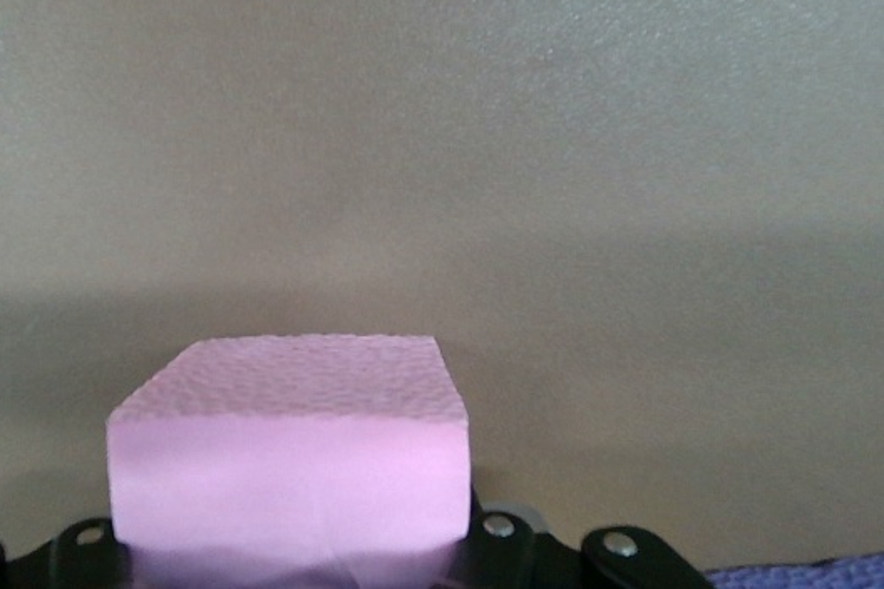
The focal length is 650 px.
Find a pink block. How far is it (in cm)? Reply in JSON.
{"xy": [272, 457], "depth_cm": 10.2}
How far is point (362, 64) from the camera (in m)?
0.157
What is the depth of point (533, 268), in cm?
16.0
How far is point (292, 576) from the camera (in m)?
0.106
